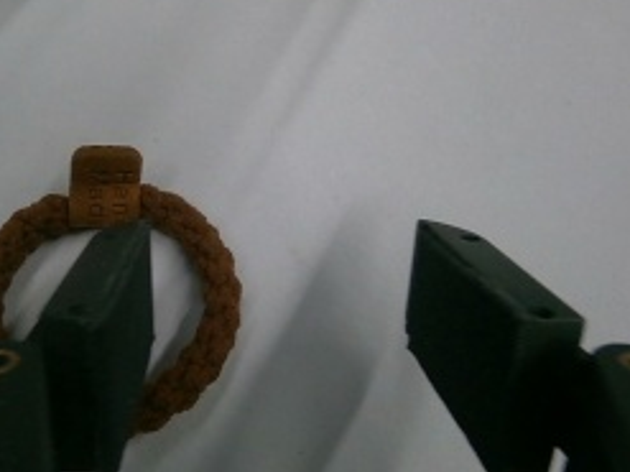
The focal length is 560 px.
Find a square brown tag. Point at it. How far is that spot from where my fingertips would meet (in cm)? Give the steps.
Where the fingertips would meet: at (282, 264), depth ≈ 11.4 cm
Square brown tag: at (105, 184), depth ≈ 11.7 cm
Forward = object depth - fingertip depth = 11.7 - 11.4 = 0.3 cm
Right of the fingertips ≈ -3.7 cm
Down from the fingertips ≈ -1.6 cm
Distance = √(forward² + right² + down²) = √(0.3² + (-3.7)² + (-1.6)²) = 4.0 cm
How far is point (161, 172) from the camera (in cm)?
13.0
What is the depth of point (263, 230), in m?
0.128
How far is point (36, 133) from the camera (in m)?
0.129
